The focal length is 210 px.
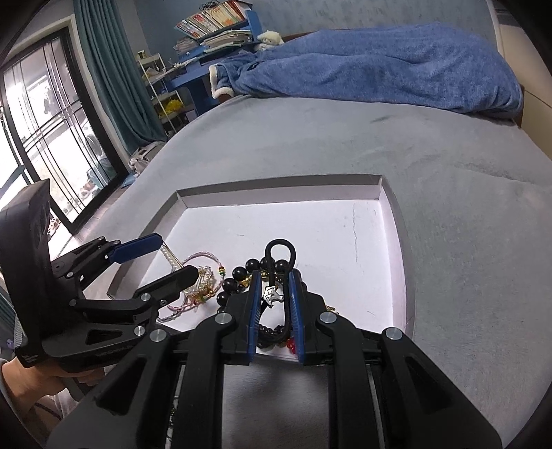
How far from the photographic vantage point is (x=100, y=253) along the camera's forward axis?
14.3 centimetres

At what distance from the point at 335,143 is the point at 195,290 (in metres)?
0.345

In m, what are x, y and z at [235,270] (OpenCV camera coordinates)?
(-0.036, 0.042, 0.198)

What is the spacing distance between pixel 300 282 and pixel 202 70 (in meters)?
1.572

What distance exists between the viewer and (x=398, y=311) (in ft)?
0.432

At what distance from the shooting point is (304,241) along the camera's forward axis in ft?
0.714

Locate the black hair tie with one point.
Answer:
(281,247)

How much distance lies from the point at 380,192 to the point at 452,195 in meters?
0.121

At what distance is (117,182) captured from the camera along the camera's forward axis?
1.645m

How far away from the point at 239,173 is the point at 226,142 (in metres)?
0.197

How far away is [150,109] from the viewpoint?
1.570 m

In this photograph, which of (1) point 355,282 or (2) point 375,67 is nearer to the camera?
(1) point 355,282

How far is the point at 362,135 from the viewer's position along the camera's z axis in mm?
378

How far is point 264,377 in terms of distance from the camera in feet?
0.435

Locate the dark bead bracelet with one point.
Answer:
(242, 273)

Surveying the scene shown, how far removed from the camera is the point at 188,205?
31.5 centimetres

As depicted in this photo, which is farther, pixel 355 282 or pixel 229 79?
pixel 229 79

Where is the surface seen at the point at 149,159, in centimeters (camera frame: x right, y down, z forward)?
(-92.8, -49.9, 133.7)

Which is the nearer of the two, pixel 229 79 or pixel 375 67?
pixel 375 67
